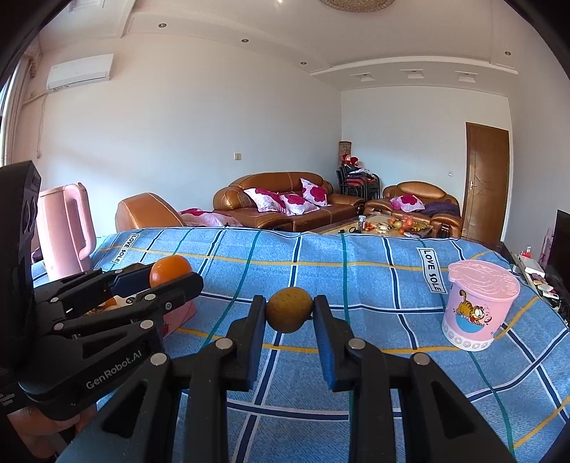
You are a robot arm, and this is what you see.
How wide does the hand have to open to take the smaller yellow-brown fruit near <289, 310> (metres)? Around 0.028m.
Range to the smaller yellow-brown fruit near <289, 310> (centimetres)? Around 11.1cm.
